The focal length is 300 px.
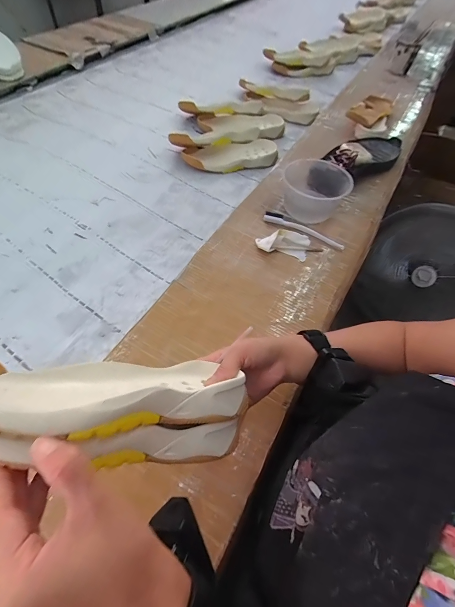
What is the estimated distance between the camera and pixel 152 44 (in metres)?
1.332

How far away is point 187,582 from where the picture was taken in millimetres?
190

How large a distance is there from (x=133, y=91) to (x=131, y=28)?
472 mm

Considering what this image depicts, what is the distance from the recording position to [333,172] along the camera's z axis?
2.077 ft

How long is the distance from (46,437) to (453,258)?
50.38 inches

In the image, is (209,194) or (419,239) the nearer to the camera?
(209,194)

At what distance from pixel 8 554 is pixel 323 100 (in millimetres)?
1429

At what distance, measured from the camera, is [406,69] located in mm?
1105

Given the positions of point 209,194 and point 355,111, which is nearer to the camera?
point 209,194

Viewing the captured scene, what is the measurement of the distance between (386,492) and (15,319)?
0.563m

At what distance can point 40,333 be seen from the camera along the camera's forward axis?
495mm

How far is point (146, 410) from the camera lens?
0.725 ft

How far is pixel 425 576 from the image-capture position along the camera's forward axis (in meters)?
0.168

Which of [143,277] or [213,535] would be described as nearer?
[213,535]

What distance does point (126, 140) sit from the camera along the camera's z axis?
82.6 cm

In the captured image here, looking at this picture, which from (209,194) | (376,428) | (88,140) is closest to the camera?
(376,428)

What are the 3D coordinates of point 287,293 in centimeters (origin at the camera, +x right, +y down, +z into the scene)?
(10.6, -1.8, 52.8)

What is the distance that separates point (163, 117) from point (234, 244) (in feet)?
1.978

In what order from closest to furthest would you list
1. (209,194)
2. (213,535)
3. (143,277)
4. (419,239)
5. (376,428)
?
(376,428), (213,535), (143,277), (209,194), (419,239)

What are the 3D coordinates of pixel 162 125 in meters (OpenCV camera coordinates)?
(-0.193, -0.527, 0.890)

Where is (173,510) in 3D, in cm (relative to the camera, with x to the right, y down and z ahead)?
(-4.4, 16.9, 24.7)

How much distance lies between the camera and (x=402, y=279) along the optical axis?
3.775 ft

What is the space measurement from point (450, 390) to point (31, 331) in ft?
1.842
